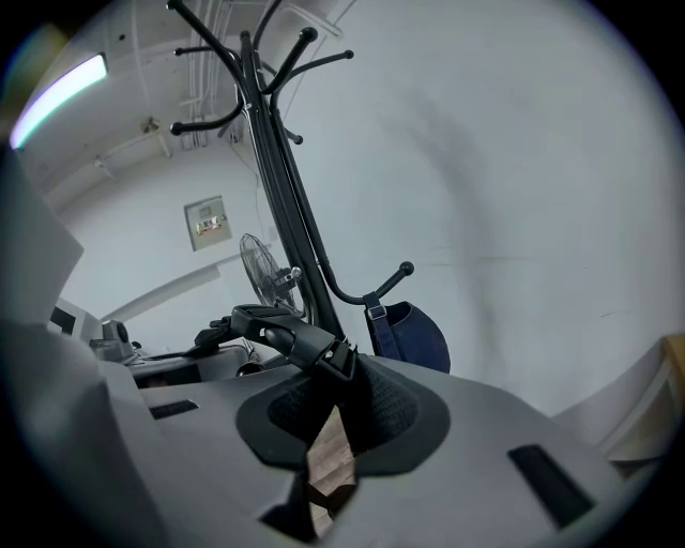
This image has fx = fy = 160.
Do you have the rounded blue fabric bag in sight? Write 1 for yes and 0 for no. 1
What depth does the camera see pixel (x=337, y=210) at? Its depth is about 0.83 m.
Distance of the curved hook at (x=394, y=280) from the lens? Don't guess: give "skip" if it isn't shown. Maybe 0.23 m.
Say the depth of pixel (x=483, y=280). I'd say 0.39 m.
